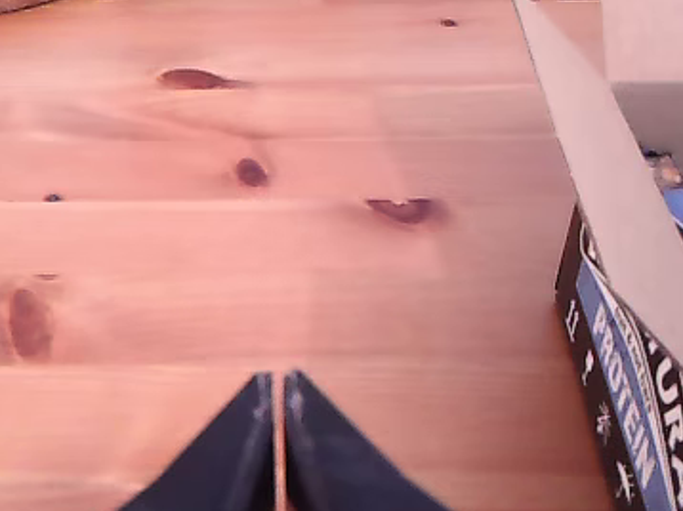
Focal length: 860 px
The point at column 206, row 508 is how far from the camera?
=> 0.090 m.
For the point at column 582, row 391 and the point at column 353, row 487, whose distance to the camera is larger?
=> The point at column 582, row 391.
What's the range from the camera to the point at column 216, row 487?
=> 0.095 m.
